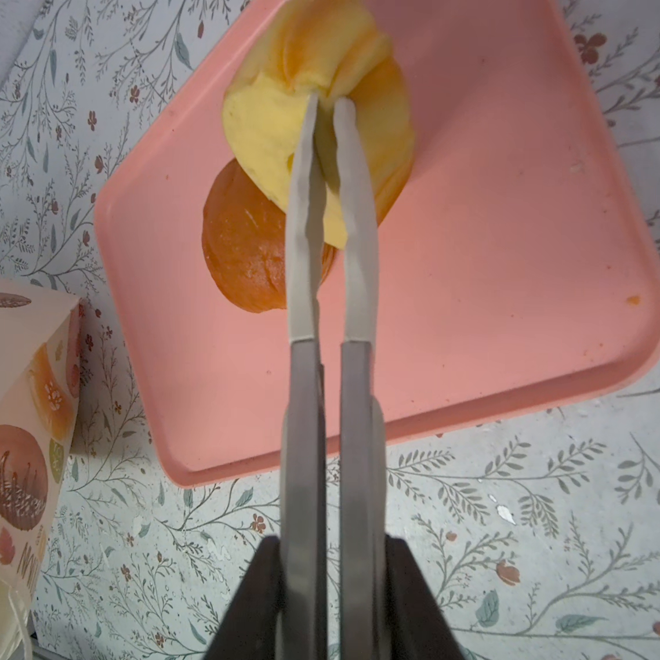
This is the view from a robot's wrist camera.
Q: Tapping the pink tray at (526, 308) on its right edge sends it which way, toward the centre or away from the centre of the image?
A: Toward the centre
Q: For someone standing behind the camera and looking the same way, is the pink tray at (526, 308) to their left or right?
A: Right
